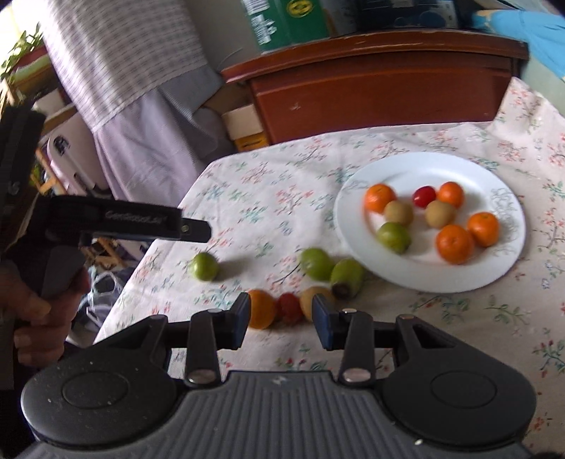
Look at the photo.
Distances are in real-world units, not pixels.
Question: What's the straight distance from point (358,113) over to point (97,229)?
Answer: Straight-line distance, point (358,113) to point (97,229): 38.4 cm.

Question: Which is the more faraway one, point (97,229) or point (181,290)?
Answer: Of point (97,229) and point (181,290), the more remote from the camera is point (181,290).

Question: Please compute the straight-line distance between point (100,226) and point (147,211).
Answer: A straight line from point (100,226) to point (147,211) would be 3.1 cm long.

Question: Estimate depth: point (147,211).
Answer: From the viewpoint of this photo, point (147,211) is 14.3 cm away.

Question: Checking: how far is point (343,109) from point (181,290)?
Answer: From point (343,109) to point (181,290) it is 34.6 cm.

